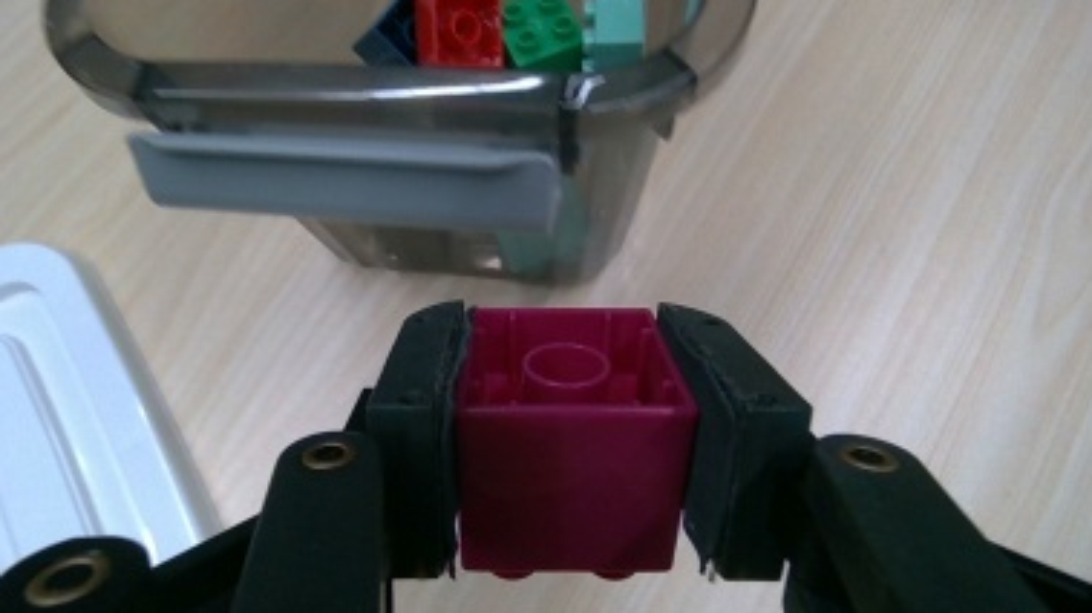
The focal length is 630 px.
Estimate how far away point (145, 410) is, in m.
0.24
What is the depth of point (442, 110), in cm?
12.6
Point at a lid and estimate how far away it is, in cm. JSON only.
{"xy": [30, 381], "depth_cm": 25.1}
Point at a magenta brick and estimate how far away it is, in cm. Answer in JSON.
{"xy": [571, 447], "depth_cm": 7.8}
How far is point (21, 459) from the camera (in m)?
0.24
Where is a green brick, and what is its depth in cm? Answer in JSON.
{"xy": [548, 24], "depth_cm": 26.2}
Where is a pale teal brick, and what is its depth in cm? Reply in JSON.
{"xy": [618, 10], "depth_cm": 24.9}
